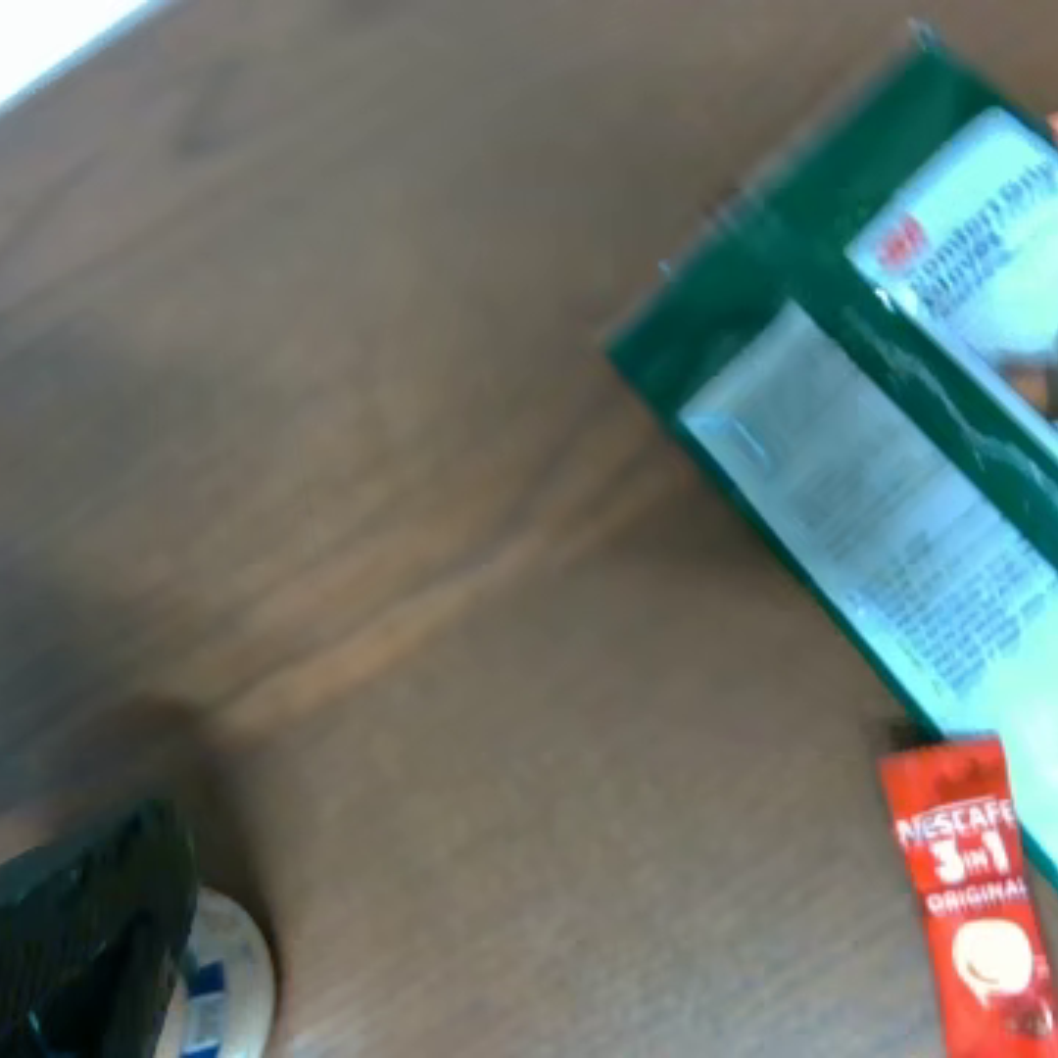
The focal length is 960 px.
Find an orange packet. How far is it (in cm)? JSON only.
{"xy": [947, 780], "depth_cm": 24.3}
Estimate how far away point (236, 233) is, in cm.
38.1
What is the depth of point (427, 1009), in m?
0.274
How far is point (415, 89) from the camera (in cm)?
37.9
